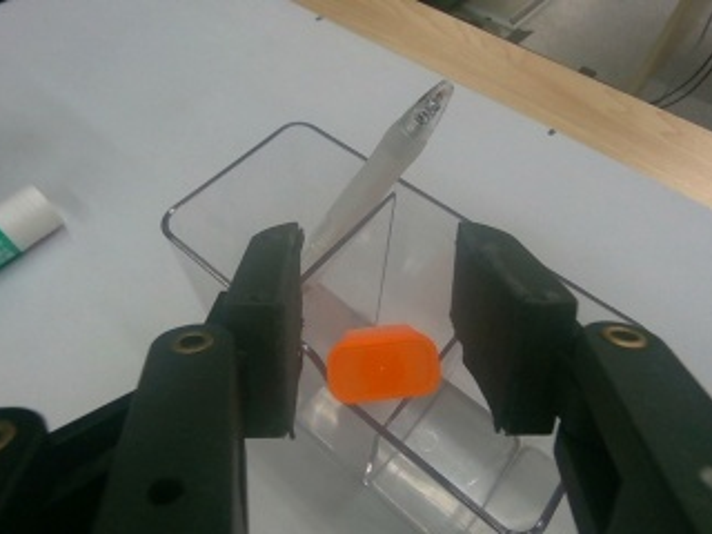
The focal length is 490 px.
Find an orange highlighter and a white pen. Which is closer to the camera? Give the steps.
Orange highlighter: at (381, 359), depth: about 10.2 cm
White pen: at (399, 150), depth: about 13.7 cm
Comparison: 10.2 < 13.7
Closer to the camera: orange highlighter
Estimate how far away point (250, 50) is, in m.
0.356
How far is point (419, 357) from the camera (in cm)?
10.1
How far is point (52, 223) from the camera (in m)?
0.252
